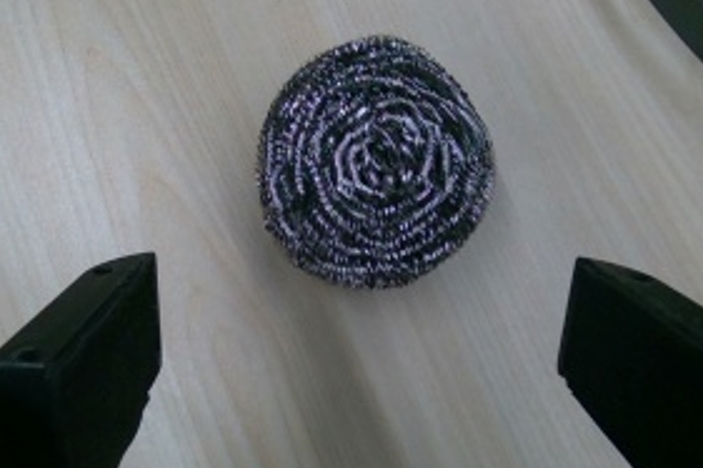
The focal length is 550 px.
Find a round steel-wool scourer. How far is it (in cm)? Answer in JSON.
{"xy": [376, 168], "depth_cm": 12.6}
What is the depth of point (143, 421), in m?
0.157
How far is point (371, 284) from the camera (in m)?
0.133
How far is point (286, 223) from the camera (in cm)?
13.2
